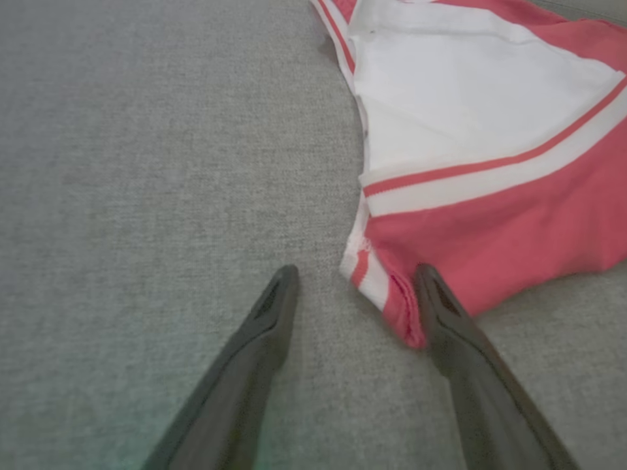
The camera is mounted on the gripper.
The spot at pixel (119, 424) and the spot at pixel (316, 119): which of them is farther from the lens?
The spot at pixel (316, 119)
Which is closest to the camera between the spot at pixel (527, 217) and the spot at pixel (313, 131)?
The spot at pixel (527, 217)
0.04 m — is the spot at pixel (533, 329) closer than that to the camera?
No
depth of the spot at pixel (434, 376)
About 0.087 m
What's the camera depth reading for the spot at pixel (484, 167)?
About 0.120 m
